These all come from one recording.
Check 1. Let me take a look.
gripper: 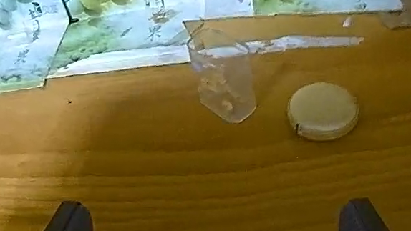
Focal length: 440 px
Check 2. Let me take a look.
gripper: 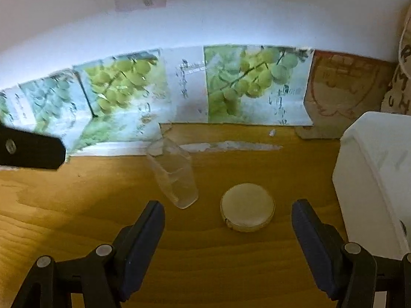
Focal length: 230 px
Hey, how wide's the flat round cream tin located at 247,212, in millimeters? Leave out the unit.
52

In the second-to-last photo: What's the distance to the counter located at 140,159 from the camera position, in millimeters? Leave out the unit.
335

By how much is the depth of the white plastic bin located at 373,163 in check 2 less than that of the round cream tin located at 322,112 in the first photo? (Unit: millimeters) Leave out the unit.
169

